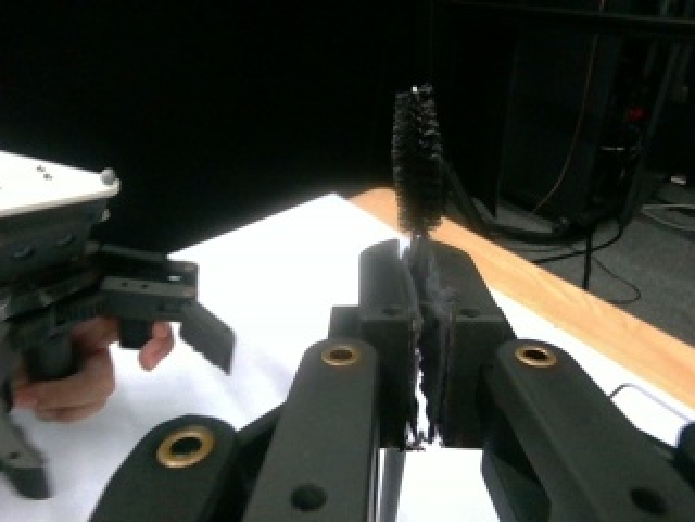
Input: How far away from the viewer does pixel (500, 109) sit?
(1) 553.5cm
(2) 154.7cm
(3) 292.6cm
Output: (2)
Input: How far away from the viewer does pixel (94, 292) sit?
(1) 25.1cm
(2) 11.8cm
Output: (1)
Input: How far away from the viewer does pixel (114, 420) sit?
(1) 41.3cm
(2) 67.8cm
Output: (1)
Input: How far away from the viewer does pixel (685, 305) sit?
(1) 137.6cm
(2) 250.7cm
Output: (1)
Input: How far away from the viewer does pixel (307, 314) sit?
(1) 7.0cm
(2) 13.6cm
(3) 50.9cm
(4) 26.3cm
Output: (3)
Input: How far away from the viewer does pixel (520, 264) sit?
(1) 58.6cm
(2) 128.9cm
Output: (1)
